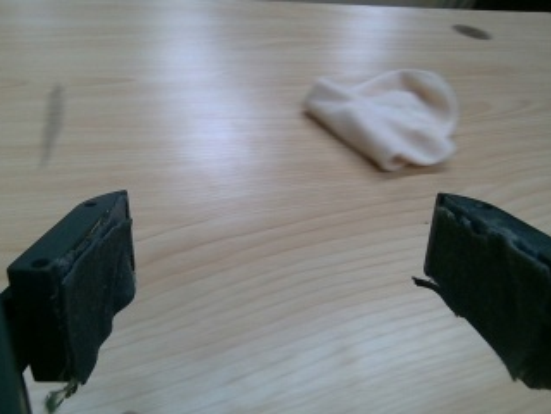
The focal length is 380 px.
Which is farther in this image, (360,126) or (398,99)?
(398,99)

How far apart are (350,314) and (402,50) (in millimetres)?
331

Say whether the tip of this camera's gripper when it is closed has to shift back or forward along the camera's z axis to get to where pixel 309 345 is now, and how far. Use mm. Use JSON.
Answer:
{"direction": "forward", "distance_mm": 33}

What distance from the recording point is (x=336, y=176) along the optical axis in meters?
0.23

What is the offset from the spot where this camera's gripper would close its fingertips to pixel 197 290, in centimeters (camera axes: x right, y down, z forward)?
(-3.2, 2.7, 4.0)

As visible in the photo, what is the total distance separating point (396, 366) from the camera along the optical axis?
0.15 m

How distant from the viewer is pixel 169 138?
223 millimetres

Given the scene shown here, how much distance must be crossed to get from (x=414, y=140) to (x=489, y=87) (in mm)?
183

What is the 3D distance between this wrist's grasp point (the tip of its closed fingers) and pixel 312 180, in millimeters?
110

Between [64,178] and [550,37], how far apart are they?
62.9 cm

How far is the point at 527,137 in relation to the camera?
0.31 metres

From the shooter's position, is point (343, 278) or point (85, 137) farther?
point (85, 137)

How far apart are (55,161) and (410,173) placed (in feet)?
0.69

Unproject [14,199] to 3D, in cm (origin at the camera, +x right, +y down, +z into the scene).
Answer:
(-12.5, -0.4, 16.8)

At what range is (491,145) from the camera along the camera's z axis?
0.29 m

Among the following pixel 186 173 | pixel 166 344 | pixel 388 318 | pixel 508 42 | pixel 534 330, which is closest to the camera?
pixel 534 330

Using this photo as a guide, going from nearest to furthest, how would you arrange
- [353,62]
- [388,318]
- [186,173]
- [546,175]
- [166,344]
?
[166,344], [388,318], [186,173], [546,175], [353,62]

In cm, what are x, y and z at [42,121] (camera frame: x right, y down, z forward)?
(-13.9, -5.1, 21.1)

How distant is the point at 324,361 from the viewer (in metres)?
0.14

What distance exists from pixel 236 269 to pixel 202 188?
0.178 ft

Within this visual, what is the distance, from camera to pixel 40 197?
171 mm

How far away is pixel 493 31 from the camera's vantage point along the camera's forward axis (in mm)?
508

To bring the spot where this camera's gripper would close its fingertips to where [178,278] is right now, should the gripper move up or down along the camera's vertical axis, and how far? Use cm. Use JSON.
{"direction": "down", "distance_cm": 2.3}

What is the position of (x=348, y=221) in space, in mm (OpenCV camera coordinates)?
(38, 8, 201)

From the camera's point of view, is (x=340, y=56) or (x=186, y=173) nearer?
(x=186, y=173)

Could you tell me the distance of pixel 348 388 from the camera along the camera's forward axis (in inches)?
5.45
